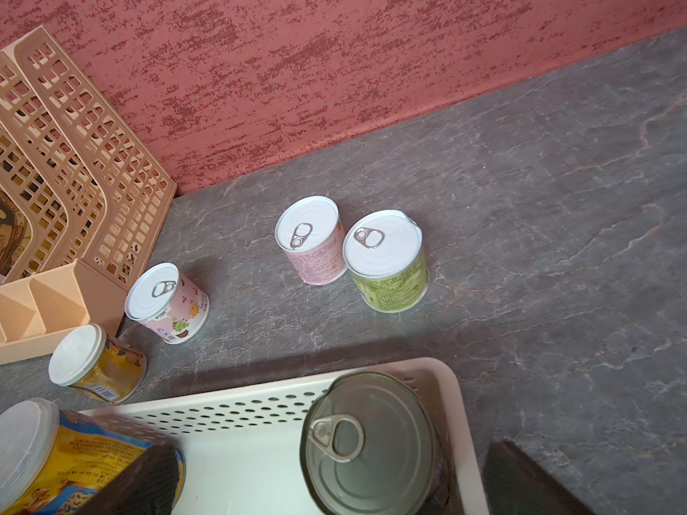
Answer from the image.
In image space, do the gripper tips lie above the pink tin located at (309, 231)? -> no
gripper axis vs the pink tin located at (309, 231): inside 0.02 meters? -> no
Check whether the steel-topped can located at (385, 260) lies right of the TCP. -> yes
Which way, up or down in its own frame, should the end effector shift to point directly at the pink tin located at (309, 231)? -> down
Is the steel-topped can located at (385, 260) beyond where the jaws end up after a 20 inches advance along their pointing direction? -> no
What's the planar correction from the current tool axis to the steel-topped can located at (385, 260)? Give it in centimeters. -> right by 5.3 and down by 3.7
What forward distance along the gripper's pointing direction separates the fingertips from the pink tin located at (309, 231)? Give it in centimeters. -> 27.9
